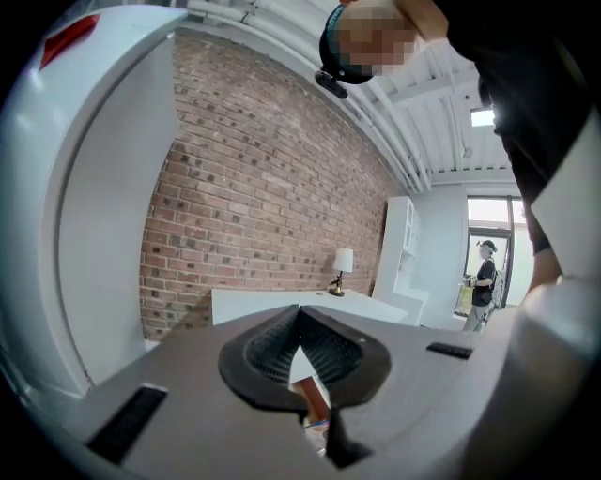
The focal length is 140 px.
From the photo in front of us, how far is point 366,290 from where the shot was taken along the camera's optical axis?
168.7cm

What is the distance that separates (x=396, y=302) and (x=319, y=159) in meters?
1.692

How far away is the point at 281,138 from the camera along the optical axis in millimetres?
817

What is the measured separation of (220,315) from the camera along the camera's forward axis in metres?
0.481

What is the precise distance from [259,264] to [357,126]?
1758 mm

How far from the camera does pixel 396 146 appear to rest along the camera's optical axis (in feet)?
4.497

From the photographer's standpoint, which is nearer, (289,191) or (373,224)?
(289,191)

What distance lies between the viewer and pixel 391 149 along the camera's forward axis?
57.92 inches

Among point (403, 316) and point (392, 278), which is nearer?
point (403, 316)

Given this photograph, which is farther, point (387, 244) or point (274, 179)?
point (387, 244)

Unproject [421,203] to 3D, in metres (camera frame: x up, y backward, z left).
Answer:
(0.739, -2.268, -2.409)

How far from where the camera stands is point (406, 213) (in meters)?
1.460

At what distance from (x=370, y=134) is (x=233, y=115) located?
1.562 metres

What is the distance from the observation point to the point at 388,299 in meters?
1.454

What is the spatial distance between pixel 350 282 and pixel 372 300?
1.162ft

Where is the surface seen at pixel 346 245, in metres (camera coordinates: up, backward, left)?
(-0.041, -1.323, -0.452)

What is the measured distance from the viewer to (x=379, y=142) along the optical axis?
4.750 ft
